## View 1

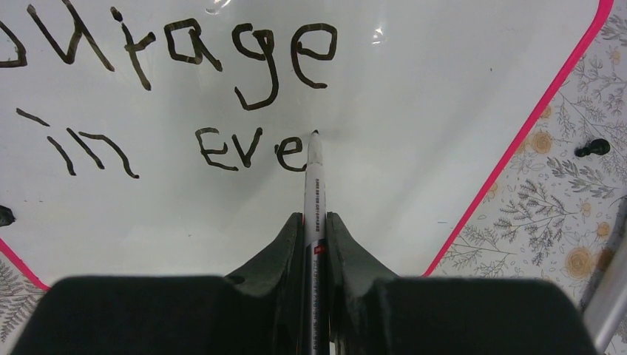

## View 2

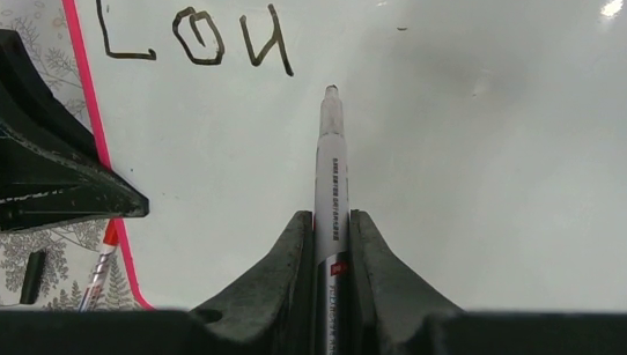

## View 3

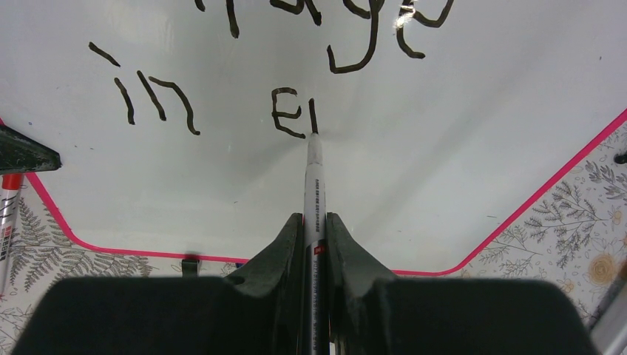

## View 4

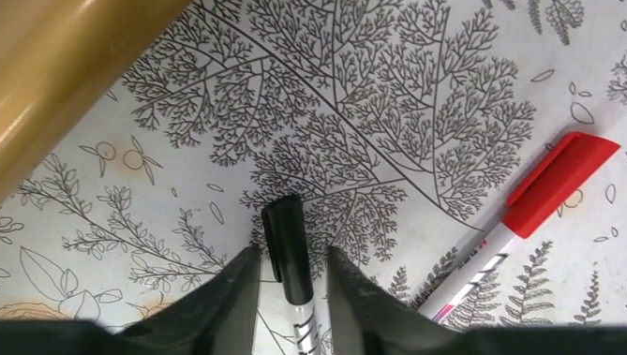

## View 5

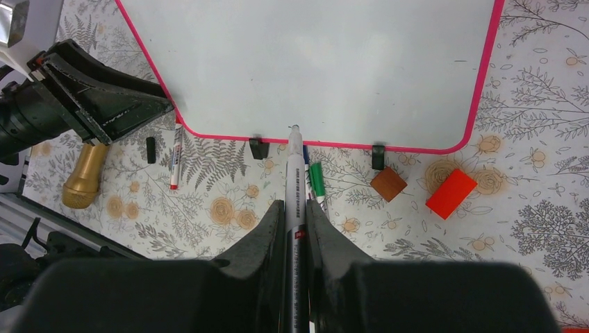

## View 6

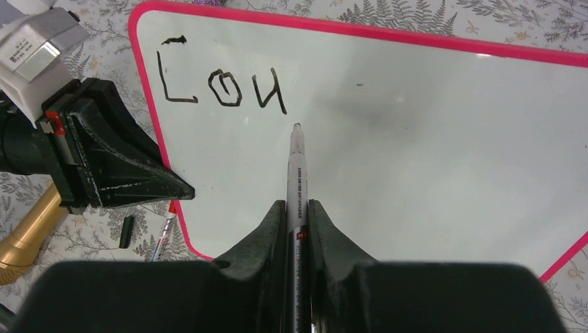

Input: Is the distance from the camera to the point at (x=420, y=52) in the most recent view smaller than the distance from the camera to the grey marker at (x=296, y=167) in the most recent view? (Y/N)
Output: N
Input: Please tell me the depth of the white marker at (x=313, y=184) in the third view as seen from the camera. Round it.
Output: Roughly 6 in from the viewpoint.
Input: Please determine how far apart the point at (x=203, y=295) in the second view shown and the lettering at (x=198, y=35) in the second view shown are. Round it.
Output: It's about 7 in.
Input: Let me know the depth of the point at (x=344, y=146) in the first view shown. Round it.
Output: Roughly 8 in from the viewpoint.
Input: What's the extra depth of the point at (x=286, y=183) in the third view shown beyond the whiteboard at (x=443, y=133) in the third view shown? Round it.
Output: It's 1 in farther away.
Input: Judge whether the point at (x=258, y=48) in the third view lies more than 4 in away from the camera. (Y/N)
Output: Y
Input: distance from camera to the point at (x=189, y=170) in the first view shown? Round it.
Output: Roughly 8 in.
